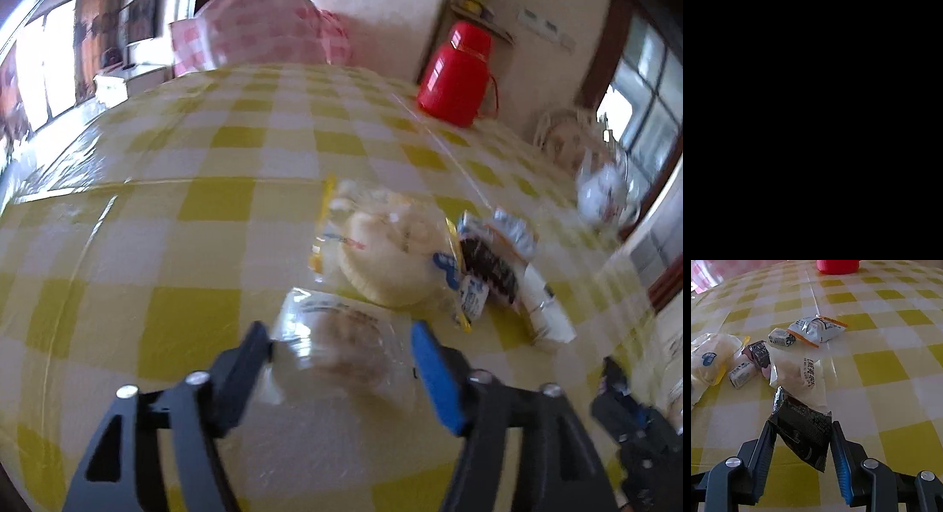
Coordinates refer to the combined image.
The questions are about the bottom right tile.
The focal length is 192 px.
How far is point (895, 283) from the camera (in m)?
0.418
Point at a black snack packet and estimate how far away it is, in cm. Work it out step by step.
Position in the image: (801, 431)
Opposite edges: (790, 449), (811, 408)
Size in pixels = sqrt((811 - 790)^2 + (449 - 408)^2) = 46 px
Actual size ≈ 2.8 cm
Depth = focal length * actual size / size in pixels = 192 * 2.8 / 46 = 11.7 cm
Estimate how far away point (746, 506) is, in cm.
12.5
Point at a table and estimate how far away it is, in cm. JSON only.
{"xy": [925, 366], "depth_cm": 20.1}
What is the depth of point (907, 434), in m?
0.148
